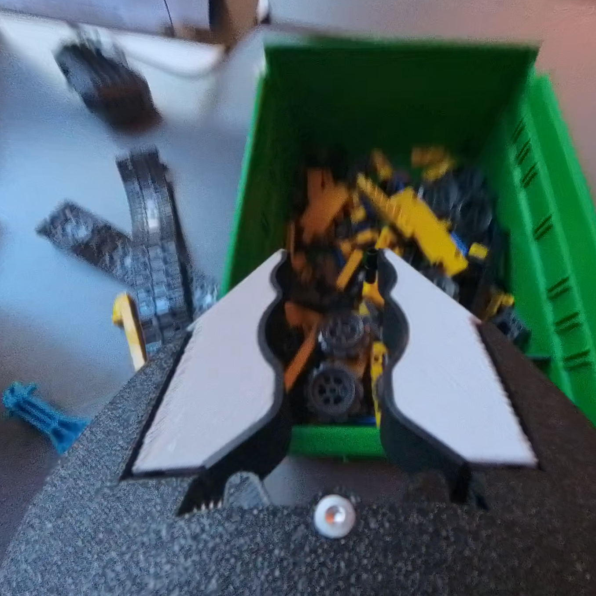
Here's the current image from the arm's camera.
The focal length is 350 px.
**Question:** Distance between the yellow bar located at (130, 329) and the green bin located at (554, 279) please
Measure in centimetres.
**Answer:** approx. 31.2cm

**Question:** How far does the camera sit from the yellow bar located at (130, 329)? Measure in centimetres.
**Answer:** approx. 29.8cm

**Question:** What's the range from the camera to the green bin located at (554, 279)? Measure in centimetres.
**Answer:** approx. 21.4cm

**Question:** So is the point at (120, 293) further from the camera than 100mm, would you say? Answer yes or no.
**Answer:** yes

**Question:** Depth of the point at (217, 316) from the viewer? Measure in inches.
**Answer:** approx. 4.0in

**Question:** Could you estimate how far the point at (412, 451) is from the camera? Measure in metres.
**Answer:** approx. 0.068m

